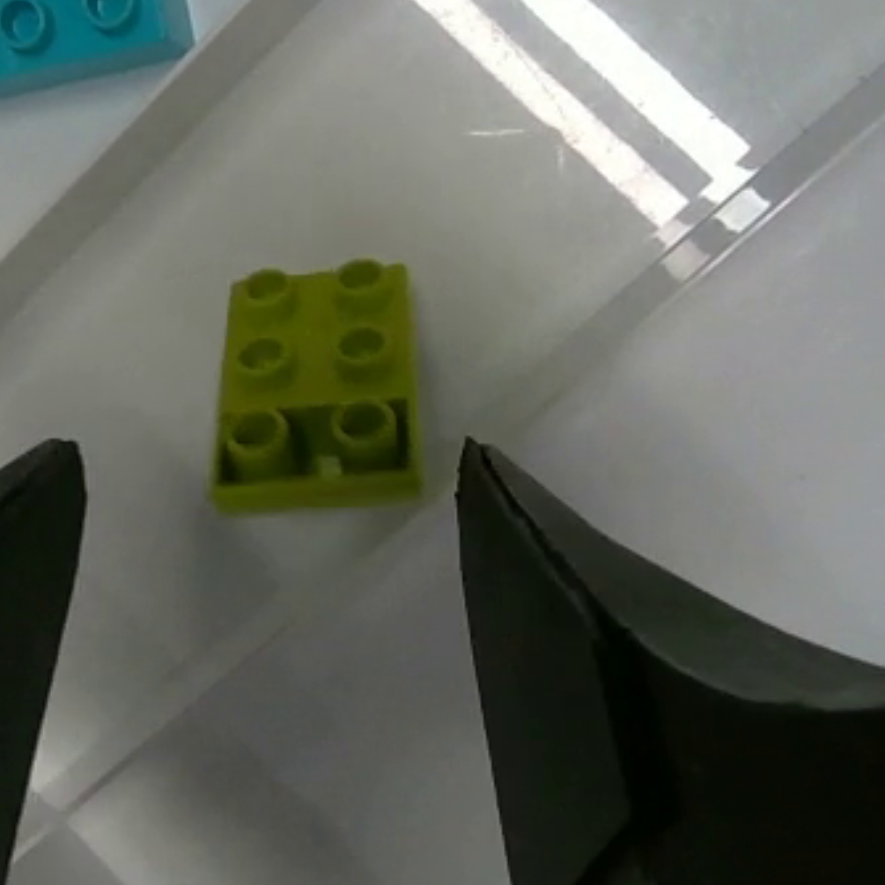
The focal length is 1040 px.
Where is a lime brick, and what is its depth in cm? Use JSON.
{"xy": [320, 384], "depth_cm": 17.0}
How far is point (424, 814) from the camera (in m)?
0.21
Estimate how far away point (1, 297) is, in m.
0.20
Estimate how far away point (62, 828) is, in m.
0.23
